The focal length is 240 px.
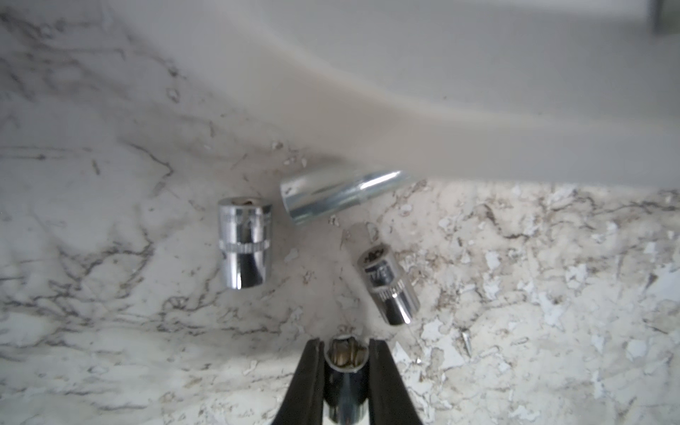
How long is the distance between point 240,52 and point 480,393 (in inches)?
6.91

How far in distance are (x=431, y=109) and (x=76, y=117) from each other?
4.49 inches

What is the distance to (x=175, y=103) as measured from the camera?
0.251ft

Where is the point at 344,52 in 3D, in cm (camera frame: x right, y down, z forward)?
(0.1, -4.9, 7.6)

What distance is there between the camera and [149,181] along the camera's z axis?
81 millimetres

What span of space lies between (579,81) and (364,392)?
0.128 m

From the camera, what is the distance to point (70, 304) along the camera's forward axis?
8.8 centimetres

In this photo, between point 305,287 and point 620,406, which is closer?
point 305,287

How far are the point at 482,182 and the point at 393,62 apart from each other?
5.5 centimetres

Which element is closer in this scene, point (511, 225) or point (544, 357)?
point (511, 225)

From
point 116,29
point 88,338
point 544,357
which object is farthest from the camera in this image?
point 544,357

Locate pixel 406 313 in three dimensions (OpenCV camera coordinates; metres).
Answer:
(0.024, 0.035, 0.091)

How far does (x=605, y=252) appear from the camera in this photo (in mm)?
111

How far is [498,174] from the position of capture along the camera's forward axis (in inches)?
3.75

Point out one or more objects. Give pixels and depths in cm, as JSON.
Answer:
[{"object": "socket", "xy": [345, 390], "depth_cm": 7.6}]

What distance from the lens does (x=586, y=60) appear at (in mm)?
85

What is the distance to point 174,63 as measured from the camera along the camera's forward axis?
0.074 metres

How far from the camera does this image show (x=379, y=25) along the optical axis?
0.076 m
